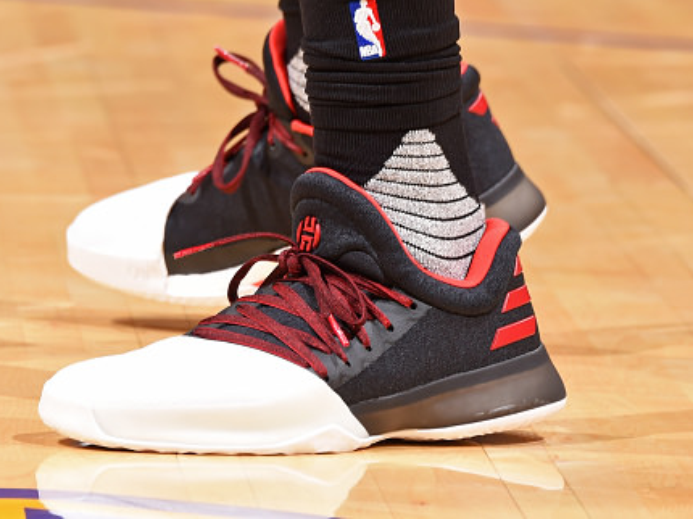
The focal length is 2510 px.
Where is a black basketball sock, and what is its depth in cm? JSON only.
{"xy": [389, 71], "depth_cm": 149.5}
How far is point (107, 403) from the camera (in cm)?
147.8
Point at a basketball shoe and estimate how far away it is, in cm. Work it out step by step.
Pixel: (329, 348)
Endpoints: (39, 406), (532, 310)
Apparent size = √((532 - 39)² + (406 - 310)²) = 502 px
Actual size ≈ 30.1 cm
Distance = focal length × actual size / apparent size = 2510 × 30.1 / 502 = 150.5 cm
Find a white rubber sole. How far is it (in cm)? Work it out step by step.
Pixel: (223, 405)
Endpoints: (44, 390), (556, 410)
Apparent size = √((556 - 44)² + (410 - 390)²) = 512 px
Actual size ≈ 30.3 cm
Distance = focal length × actual size / apparent size = 2510 × 30.3 / 512 = 148.5 cm
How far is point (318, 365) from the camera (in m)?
1.492
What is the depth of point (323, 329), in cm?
150.6
